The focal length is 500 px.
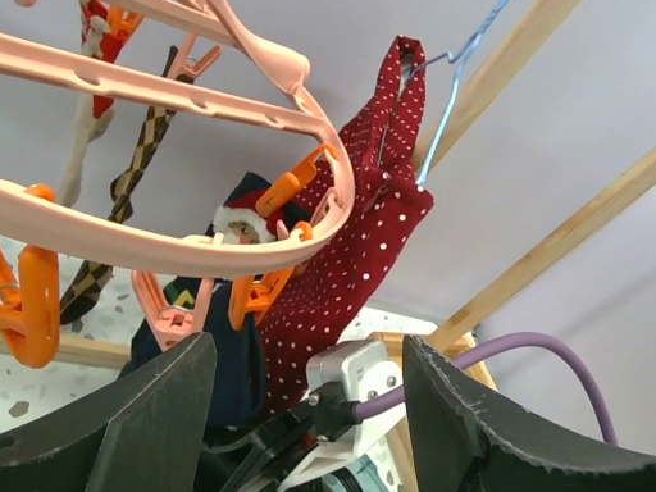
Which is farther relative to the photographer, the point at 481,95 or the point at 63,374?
the point at 63,374

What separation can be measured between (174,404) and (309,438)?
0.518ft

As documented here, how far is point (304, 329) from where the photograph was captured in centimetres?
28.8

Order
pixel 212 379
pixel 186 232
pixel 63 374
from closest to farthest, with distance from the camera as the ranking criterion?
pixel 212 379
pixel 63 374
pixel 186 232

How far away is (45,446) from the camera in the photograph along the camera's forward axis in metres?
0.069

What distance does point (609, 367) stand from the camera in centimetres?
81.9

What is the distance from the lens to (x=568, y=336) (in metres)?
0.895

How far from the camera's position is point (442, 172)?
72.3 centimetres

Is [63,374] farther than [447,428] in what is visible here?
Yes

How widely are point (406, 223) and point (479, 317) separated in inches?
21.06

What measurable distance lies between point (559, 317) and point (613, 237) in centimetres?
17.1

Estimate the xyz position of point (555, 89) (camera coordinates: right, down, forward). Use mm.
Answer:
(301, -208, 660)

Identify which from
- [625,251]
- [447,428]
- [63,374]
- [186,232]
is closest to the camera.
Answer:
[447,428]

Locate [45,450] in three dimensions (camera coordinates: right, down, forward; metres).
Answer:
(-0.038, 0.028, 0.067)

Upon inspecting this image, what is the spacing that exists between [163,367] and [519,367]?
96.9cm

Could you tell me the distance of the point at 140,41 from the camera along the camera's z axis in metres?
0.501

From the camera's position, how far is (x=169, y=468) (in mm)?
105

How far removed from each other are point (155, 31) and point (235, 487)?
1.412ft

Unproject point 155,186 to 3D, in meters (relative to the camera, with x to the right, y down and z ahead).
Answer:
(-0.225, -0.077, 0.656)

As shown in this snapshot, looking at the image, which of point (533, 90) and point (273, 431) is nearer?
point (273, 431)

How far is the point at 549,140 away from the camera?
721 mm

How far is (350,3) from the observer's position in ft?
1.694

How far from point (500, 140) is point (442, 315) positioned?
438mm
